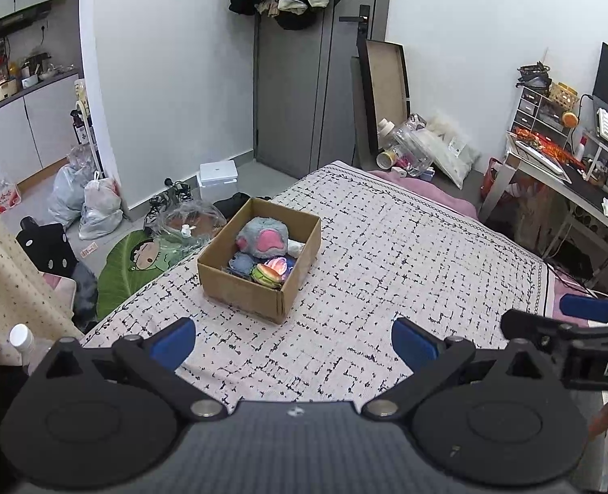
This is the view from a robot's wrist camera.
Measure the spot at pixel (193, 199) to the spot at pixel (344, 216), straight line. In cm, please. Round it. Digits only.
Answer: 89
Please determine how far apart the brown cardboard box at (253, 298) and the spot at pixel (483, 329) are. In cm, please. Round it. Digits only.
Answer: 42
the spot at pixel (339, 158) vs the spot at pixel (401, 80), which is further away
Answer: spot at pixel (339, 158)
